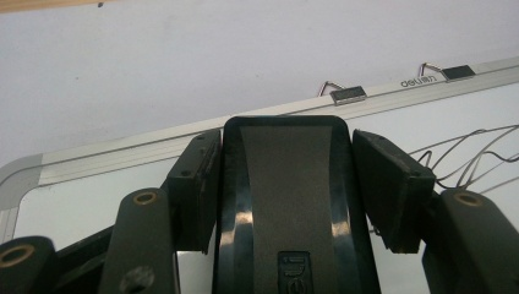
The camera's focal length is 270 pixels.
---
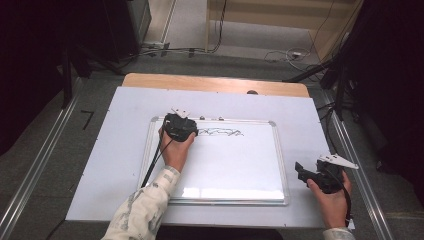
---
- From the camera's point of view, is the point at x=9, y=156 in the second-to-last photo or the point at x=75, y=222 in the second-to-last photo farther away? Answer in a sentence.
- The point at x=9, y=156 in the second-to-last photo is the more distant one.
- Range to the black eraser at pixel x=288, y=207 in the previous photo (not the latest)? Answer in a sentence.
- The camera is 0.075 m from the black eraser at pixel x=288, y=207 in the previous photo (not the latest).
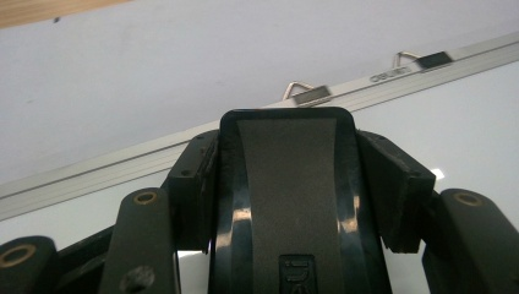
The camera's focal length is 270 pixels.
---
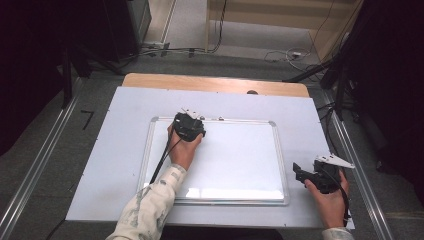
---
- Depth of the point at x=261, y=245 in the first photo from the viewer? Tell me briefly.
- 0.070 m.
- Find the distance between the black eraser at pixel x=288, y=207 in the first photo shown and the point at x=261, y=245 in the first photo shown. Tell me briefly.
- Best guess: 0.013 m.
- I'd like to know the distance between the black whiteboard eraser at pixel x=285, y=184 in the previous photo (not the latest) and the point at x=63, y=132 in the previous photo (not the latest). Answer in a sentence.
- I get 0.139 m.
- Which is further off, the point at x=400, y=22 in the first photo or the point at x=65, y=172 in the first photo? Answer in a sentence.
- I think the point at x=400, y=22 in the first photo.
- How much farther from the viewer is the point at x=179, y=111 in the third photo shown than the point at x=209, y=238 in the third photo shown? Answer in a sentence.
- Depth difference is 0.075 m.
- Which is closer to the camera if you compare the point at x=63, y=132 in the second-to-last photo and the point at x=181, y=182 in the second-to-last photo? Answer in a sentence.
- The point at x=181, y=182 in the second-to-last photo sits closer.
